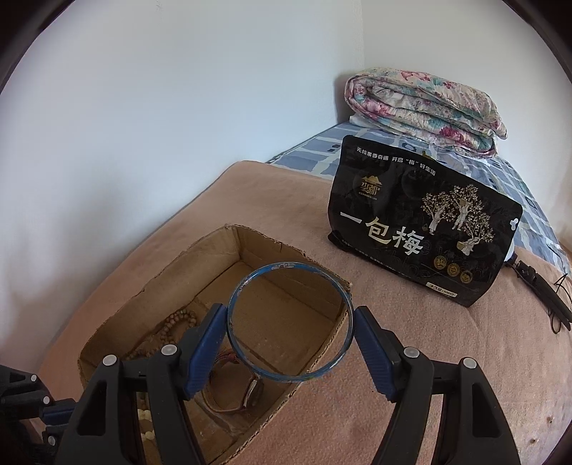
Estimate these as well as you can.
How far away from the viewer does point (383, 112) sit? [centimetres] Approx. 71.8 cm
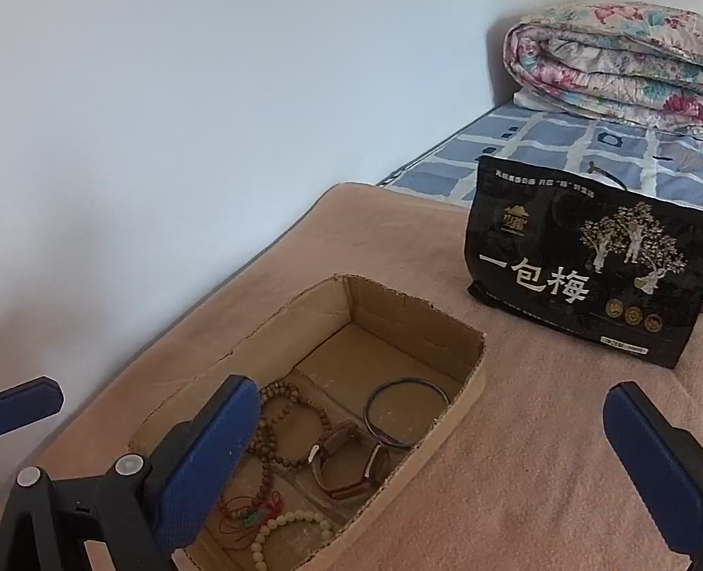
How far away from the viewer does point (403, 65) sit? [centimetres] Approx. 68.6 cm
